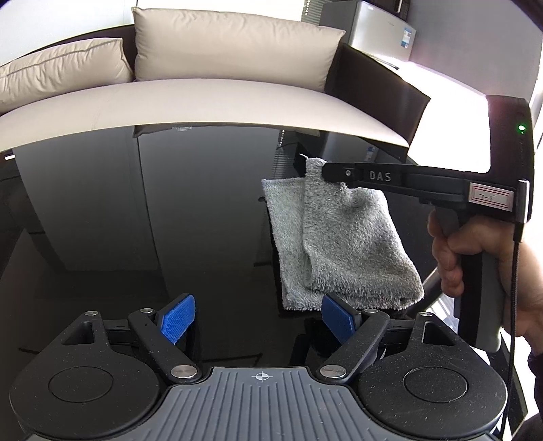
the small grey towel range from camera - 215 mm
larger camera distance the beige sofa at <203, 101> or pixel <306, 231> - the beige sofa at <203, 101>
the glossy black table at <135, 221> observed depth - 231 mm
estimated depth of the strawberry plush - not in frame
